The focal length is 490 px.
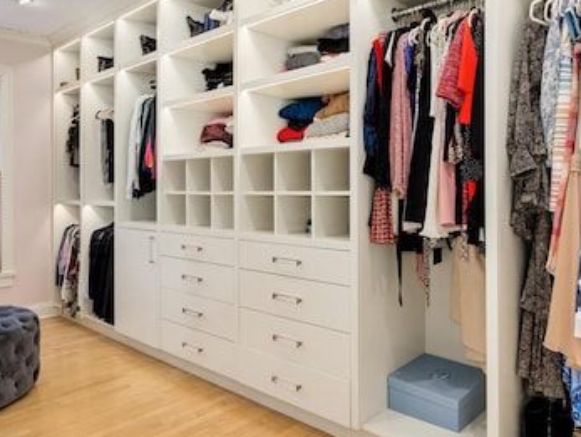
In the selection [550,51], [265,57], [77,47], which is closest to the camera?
[550,51]

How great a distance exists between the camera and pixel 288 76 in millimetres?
2403

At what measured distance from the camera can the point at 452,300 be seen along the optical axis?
2.21m

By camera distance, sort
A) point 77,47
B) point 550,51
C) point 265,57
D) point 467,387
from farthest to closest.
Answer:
point 77,47 > point 265,57 > point 467,387 > point 550,51

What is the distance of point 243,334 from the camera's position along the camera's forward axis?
2.67m

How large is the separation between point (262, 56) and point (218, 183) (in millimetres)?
769

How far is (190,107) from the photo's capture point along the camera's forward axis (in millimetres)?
3141

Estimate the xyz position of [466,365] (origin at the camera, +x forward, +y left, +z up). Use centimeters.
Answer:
(250, -84, -70)

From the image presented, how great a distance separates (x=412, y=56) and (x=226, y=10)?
4.17ft

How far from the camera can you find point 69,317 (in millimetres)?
4375

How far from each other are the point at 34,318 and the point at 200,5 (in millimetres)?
2263

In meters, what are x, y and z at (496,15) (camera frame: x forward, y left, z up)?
(1.76, -0.73, 0.72)

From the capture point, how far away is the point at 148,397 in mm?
2782

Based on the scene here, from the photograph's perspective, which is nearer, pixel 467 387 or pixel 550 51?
pixel 550 51

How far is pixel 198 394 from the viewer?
9.32 ft

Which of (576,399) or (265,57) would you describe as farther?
(265,57)

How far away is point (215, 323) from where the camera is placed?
9.31 feet

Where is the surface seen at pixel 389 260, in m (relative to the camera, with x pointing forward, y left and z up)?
(2.37, -0.46, -0.19)

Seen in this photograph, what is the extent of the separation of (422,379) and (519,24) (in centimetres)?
158

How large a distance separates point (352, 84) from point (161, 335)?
203 centimetres

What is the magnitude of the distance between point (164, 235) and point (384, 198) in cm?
156

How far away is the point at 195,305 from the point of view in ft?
9.69

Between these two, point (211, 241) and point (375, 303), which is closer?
point (375, 303)
